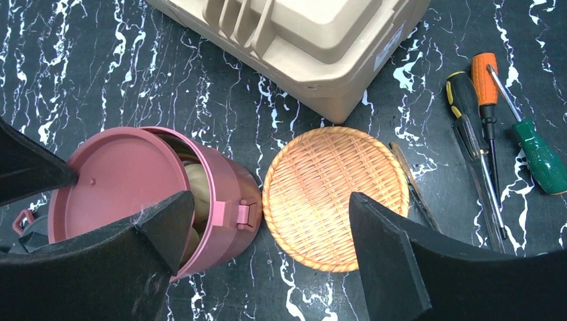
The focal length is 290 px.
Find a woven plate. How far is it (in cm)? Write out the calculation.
Position in the image: (333, 163)
Edge pixels: (282, 248), (381, 143)
Size in the image = √((381 - 282)² + (248 - 143)²) = 144 px
Real size ≈ 17.8 cm
Depth = focal length · real size / size in the image = 290 · 17.8 / 144 = 35.8 cm
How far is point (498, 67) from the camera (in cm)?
36.1
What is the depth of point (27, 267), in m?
0.053
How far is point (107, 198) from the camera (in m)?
0.261
